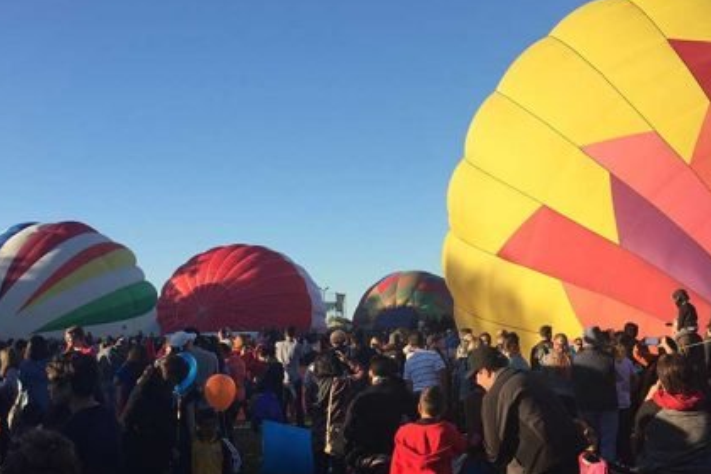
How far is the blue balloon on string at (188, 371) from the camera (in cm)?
666.8
